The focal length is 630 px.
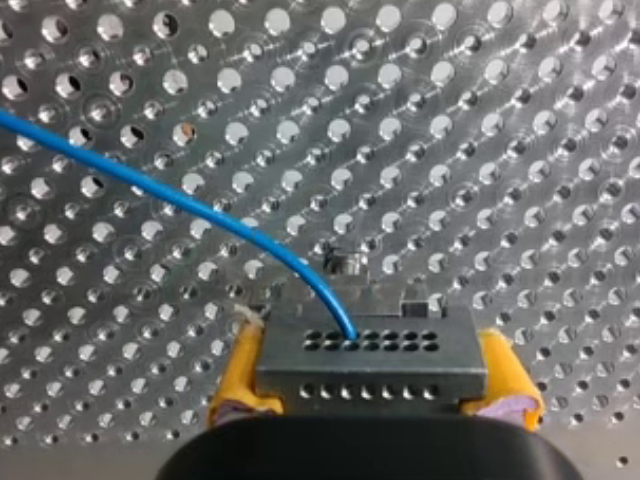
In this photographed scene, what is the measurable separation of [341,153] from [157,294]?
0.342 feet

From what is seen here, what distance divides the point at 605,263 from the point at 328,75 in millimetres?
143

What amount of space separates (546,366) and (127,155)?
0.207 m

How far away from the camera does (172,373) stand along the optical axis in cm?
30.4

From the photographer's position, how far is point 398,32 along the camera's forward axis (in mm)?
234

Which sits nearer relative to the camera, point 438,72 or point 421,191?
point 438,72

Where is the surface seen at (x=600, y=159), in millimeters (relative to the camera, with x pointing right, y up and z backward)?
(113, 32, -251)

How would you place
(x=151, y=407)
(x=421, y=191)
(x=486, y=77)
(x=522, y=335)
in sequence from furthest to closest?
(x=151, y=407)
(x=522, y=335)
(x=421, y=191)
(x=486, y=77)

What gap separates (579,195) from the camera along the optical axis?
0.257m

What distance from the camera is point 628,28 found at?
0.753 ft

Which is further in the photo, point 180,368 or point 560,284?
point 180,368

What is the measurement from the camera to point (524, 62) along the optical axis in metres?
0.236

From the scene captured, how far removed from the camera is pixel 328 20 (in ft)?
0.765

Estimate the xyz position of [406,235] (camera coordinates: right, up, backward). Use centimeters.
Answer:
(3.7, 0.2, -26.9)

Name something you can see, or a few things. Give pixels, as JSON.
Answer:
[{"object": "blue cable", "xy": [155, 193]}, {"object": "grey metal connector", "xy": [368, 347]}]

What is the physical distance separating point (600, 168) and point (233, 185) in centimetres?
15.0

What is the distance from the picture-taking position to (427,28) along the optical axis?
0.233m

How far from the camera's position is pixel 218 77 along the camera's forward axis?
0.244m
